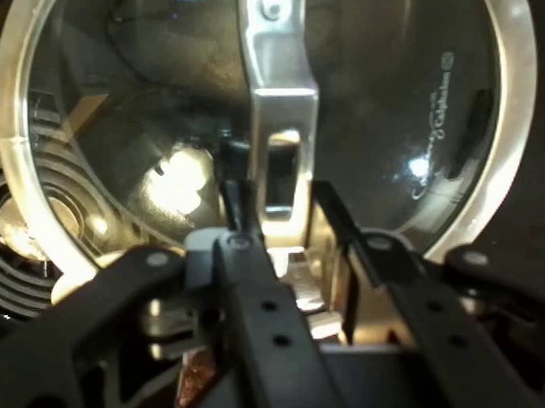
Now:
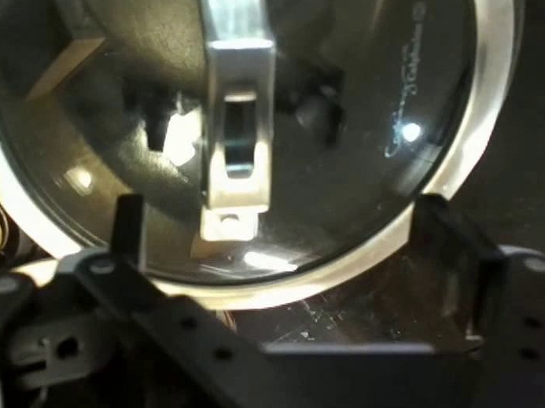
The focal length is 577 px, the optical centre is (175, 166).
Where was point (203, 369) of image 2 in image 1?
on the gripper
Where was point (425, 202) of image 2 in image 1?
moved
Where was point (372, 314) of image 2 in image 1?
hidden
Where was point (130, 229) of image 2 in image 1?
moved
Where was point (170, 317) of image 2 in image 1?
on the gripper
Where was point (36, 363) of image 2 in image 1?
on the gripper
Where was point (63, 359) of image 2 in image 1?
on the gripper
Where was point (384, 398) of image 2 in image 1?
on the gripper
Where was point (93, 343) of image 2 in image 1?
on the gripper
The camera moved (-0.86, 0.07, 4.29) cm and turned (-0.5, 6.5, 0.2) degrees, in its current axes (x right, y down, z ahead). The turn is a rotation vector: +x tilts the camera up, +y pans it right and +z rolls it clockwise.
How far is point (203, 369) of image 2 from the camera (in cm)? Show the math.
Match in image 1: it moves with the camera, so can't triangulate
Depth ≈ 8.3 cm
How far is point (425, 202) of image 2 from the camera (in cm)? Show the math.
Match in image 1: it moved, so can't triangulate
Depth ≈ 15.6 cm
